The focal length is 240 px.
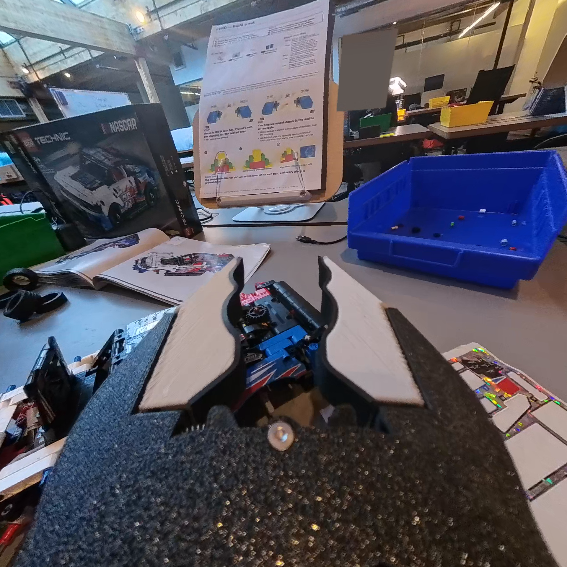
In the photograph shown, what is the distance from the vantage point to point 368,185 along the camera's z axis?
364 millimetres

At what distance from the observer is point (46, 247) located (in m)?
0.55

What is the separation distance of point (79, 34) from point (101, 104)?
3.54 metres

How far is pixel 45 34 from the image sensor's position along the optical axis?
13.163 feet

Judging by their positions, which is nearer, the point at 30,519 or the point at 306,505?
the point at 306,505

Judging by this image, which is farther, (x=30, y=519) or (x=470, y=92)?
(x=470, y=92)

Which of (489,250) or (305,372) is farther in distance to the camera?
(489,250)

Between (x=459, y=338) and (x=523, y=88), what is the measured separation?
6504 mm

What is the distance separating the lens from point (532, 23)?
406.4 centimetres

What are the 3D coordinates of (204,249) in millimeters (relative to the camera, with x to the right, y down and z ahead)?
(-160, -69, 482)

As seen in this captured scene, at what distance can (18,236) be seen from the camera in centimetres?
50.5

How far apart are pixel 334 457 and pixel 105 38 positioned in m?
7.71

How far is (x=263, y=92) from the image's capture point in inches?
19.85

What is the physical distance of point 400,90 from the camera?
10.951 feet

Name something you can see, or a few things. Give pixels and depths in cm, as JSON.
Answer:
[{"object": "car model", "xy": [276, 331], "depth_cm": 20.4}, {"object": "bench", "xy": [429, 306], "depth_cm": 26.9}]

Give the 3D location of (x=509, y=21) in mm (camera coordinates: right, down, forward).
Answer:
(3798, -4414, 4002)

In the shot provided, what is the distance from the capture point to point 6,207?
1.03 metres

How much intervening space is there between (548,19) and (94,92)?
7.07 metres
